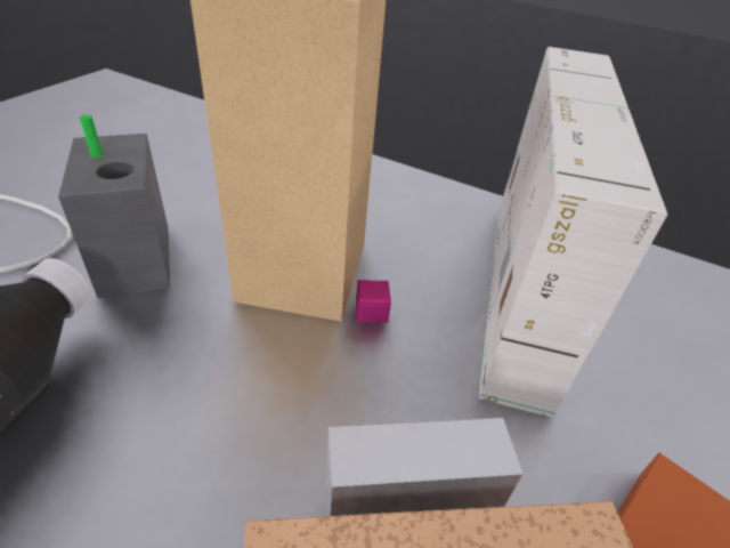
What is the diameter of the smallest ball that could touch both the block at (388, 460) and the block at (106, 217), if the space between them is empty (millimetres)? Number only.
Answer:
164
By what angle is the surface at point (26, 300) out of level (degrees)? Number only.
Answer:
43
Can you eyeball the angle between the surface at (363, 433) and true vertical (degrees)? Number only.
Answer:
90
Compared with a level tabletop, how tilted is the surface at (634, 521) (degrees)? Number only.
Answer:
0
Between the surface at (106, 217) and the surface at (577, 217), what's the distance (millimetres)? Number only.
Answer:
233
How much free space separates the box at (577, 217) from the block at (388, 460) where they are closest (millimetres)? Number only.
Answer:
48
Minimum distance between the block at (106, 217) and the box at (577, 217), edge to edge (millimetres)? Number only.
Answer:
194
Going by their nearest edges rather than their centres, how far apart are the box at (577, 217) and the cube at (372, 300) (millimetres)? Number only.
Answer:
58
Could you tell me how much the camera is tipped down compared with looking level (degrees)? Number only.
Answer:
41
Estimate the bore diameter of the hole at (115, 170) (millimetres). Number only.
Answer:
19
